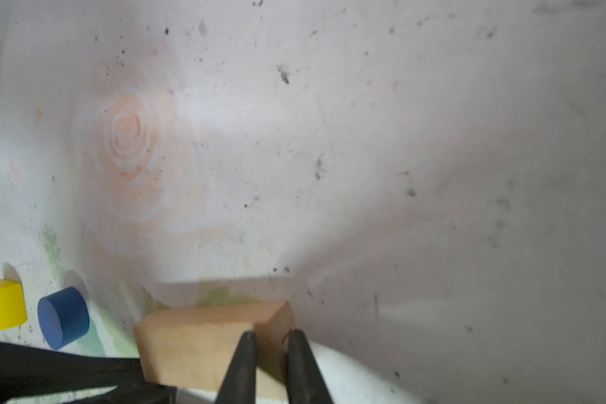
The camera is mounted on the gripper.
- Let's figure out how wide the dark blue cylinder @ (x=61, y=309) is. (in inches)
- 1.2 inches
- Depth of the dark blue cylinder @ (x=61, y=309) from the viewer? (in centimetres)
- 17.0 centimetres
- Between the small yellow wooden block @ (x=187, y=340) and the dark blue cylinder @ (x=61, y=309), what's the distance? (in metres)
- 0.107 metres
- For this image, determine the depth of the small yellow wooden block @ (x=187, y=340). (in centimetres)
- 11.3 centimetres
